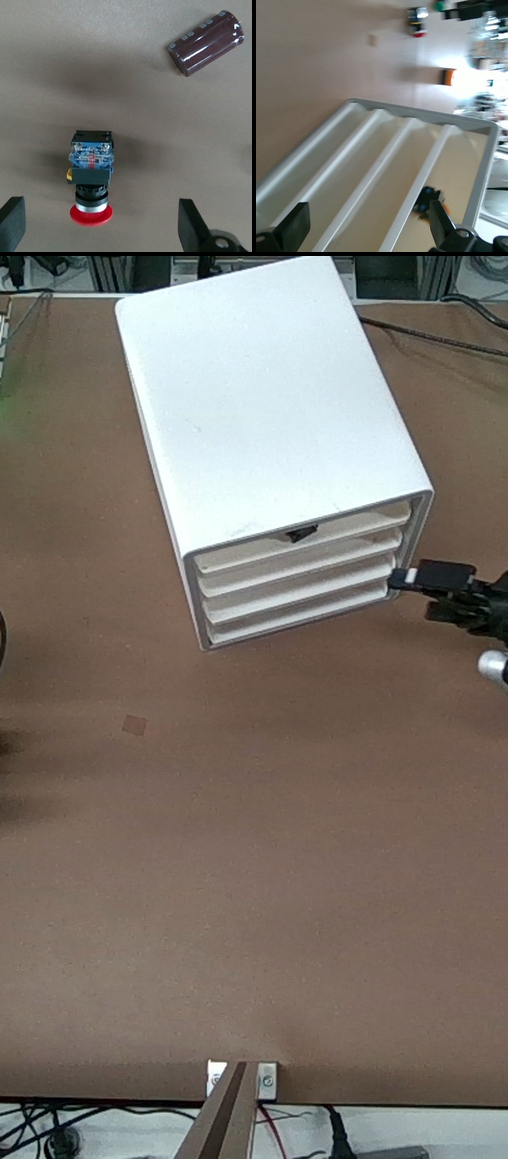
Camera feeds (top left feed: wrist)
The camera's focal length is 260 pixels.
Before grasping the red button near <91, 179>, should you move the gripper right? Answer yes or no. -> No.
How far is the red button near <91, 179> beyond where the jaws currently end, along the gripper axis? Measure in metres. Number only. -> 0.055
